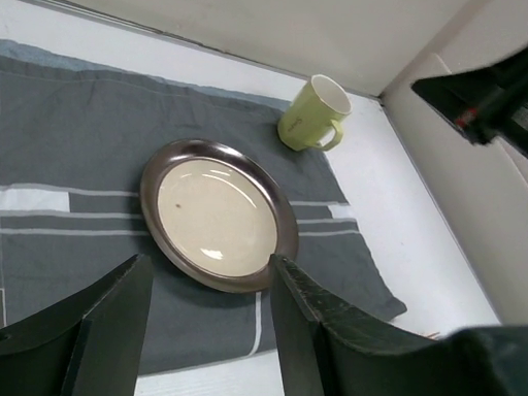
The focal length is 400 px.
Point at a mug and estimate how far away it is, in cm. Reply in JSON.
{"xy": [318, 110], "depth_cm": 61.6}
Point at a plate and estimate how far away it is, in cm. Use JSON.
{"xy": [219, 216], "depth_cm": 52.4}
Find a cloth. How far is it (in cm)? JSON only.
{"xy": [68, 138], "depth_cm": 47.5}
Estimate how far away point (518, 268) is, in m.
0.762
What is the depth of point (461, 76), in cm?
41.1
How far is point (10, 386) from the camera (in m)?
0.052
